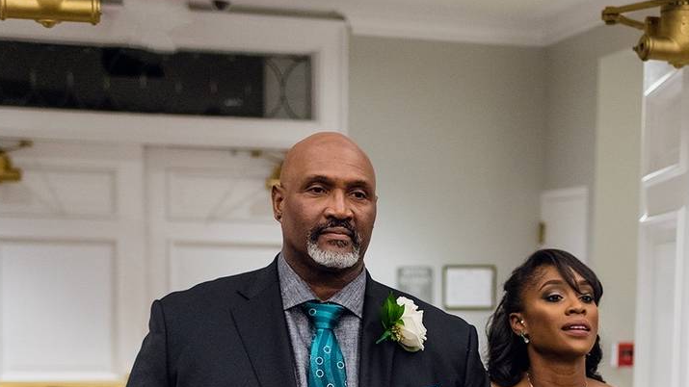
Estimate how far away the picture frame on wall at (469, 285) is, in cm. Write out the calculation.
Edges: (442, 287), (496, 287)
Actual size ≈ 29.4 cm
Size in the image = 496 - 442 = 54 px
Focal length ≈ 1030 px
Depth = focal length * actual size / size in the image = 1030 * 29.4 / 54 = 560.8 cm
